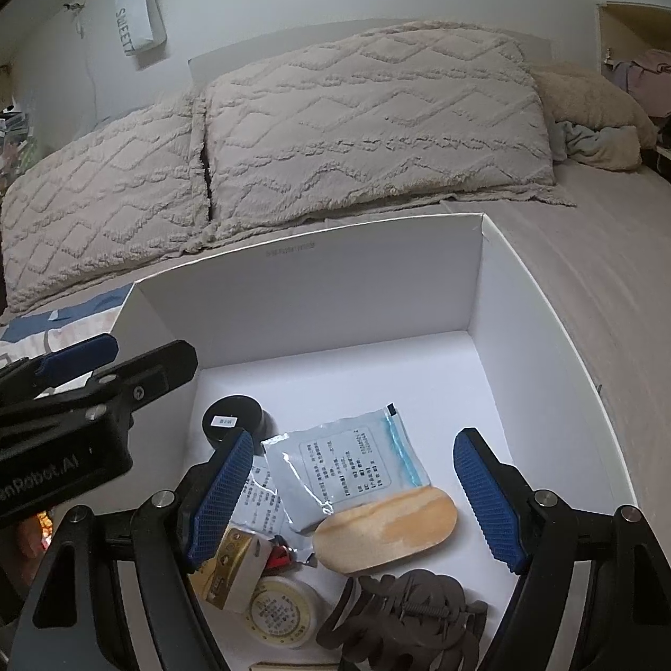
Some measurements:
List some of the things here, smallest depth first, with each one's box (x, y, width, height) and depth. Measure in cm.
1. wooden oval block: [313, 486, 144, 89]; 16.0 cm
2. light blue sachet packet: [263, 404, 167, 128]; 19.6 cm
3. black round container: [202, 395, 63, 60]; 22.9 cm
4. white cardboard box: [79, 214, 556, 457]; 26.1 cm
5. beige textured pillow: [206, 21, 348, 221]; 44.3 cm

